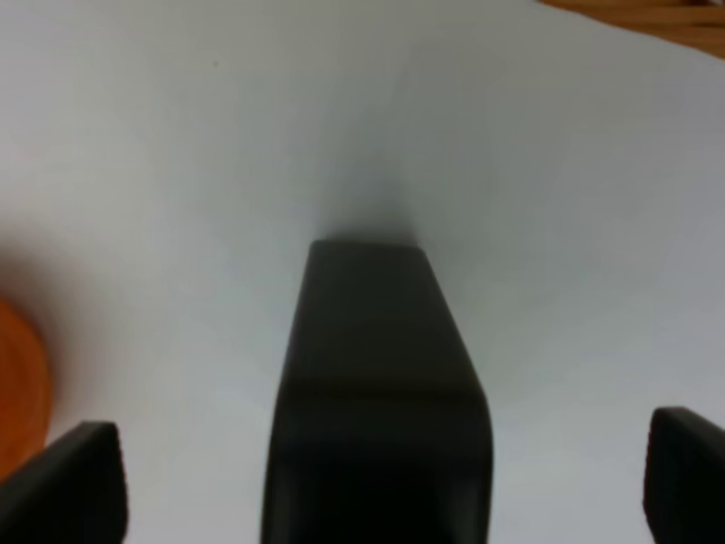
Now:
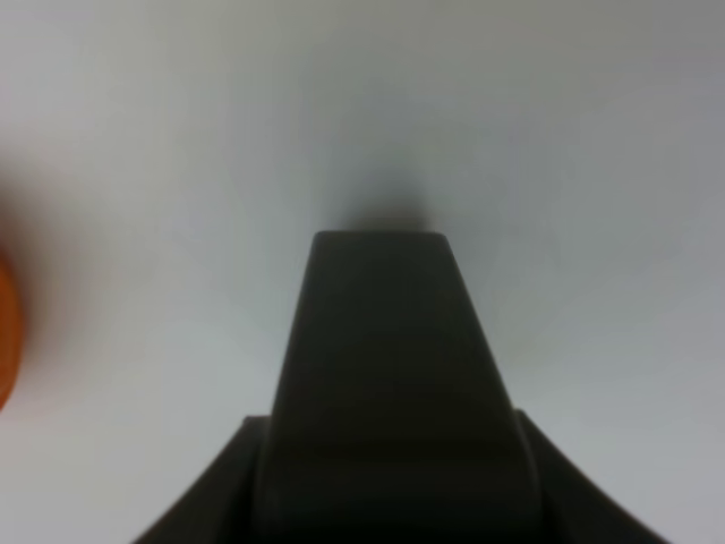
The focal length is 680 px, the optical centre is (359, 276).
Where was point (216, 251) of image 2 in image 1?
[221, 299]
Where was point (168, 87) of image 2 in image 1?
[172, 159]
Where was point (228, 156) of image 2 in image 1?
[227, 215]
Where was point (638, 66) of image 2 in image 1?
[586, 114]
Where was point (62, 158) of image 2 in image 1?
[83, 225]
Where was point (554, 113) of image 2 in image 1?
[514, 160]
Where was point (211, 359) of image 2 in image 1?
[221, 399]
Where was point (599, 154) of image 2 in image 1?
[559, 193]
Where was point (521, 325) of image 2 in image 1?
[504, 353]
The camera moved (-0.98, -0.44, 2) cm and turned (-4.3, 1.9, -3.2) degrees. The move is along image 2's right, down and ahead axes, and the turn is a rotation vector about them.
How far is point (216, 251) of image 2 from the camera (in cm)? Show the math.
In image 1: (221, 299)
Lens distortion: small
Corrected for the turn = (221, 299) rotated by (4.3, -1.9, 3.2) degrees = (198, 240)
Parallax in x = 198 − 216 = -18 px
Pixels from centre = 198 − 359 = -161 px
Depth = (focal length × move right − pixels from centre × move ahead) / parallax = (680 × (-0.98) − (-161) × 2) / (-18) = (-666.4 − (-322)) / (-18) = -344.4 / (-18) = 19.1 cm
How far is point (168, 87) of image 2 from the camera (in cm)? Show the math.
In image 1: (172, 159)
Lens distortion: small
Corrected for the turn = (172, 159) rotated by (4.3, -1.9, 3.2) degrees = (153, 93)
Parallax in x = 153 − 168 = -15 px
Pixels from centre = 153 − 359 = -206 px
Depth = (focal length × move right − pixels from centre × move ahead) / parallax = (680 × (-0.98) − (-206) × 2) / (-15) = (-666.4 − (-412)) / (-15) = -254.4 / (-15) = 17.0 cm
